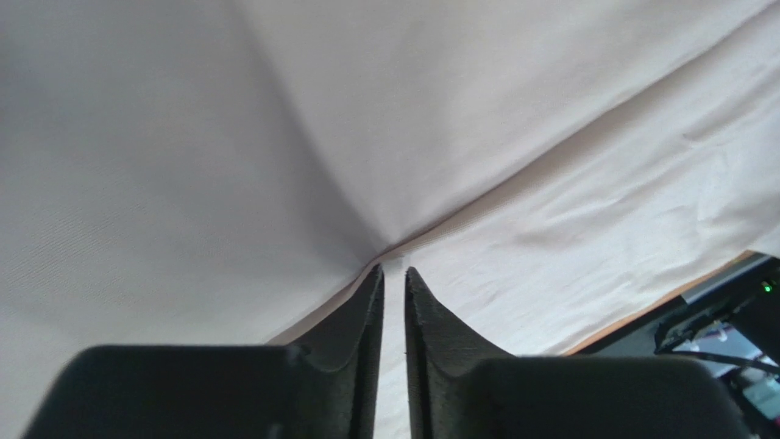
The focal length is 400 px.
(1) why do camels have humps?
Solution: Their humps store fat that they can use for energy when food is scarce.
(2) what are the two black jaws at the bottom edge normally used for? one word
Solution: Gripping
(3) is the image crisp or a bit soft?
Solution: It's a bit soft, with little fine detail showing.
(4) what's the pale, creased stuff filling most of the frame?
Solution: Light-coloured fabric
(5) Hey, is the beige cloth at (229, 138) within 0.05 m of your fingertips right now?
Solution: no
